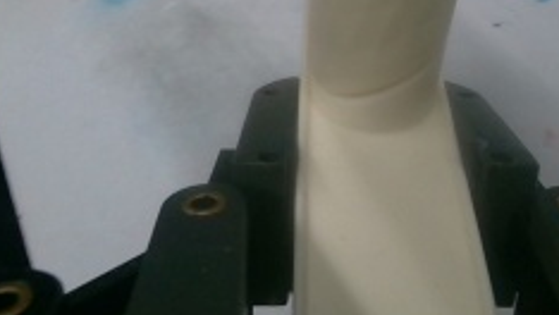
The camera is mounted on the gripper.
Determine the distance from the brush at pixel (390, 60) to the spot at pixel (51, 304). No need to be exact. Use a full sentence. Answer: The spot at pixel (51, 304) lies at a distance from the brush at pixel (390, 60) of about 2 inches.
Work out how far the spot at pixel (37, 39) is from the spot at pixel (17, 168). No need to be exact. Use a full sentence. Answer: Measured point to point, the spot at pixel (37, 39) and the spot at pixel (17, 168) are 3 inches apart.
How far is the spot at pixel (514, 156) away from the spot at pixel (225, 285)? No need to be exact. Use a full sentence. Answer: In the real scene, the spot at pixel (514, 156) and the spot at pixel (225, 285) are separated by 2 inches, point to point.
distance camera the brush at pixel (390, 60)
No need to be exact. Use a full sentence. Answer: From the lens, the brush at pixel (390, 60) is about 3 inches away.
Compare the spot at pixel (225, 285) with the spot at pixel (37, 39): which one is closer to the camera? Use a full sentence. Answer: Of the spot at pixel (225, 285) and the spot at pixel (37, 39), the lower depth value goes to the spot at pixel (225, 285).
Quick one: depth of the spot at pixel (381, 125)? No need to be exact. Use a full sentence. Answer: In this image, the depth of the spot at pixel (381, 125) is roughly 4 inches.
